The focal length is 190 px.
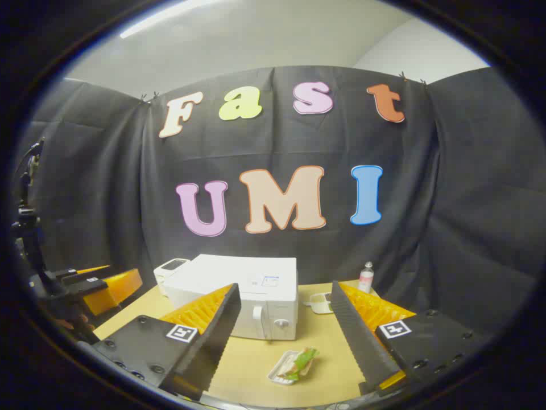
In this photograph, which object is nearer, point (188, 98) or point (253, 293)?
point (253, 293)

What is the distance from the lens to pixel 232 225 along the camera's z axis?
841mm

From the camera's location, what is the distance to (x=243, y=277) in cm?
55.2

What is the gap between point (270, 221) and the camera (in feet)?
2.655

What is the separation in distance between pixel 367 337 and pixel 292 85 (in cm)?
98.6

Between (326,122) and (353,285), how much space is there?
2.878 feet

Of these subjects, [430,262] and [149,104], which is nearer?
[430,262]

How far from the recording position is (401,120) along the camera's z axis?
646mm

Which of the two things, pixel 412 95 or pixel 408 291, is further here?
pixel 408 291

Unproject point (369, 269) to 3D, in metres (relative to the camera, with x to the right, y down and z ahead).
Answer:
(0.415, 0.314, 0.662)

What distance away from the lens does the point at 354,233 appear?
2.543ft

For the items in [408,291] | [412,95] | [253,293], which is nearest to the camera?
[253,293]

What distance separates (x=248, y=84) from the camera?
0.732m

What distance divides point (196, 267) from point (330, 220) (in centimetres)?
60.4

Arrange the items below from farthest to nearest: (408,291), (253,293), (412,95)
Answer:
(408,291), (412,95), (253,293)

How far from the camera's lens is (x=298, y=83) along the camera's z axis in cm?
70.1

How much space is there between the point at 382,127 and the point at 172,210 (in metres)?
1.159

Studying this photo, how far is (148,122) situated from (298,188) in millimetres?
1020

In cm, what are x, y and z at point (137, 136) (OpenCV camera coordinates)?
(-84.4, -48.1, 81.3)

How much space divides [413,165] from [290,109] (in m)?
0.659

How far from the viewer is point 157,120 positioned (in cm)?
81.1

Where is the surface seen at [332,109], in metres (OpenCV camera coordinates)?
(0.263, -0.501, 0.697)

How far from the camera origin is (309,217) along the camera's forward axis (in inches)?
30.81
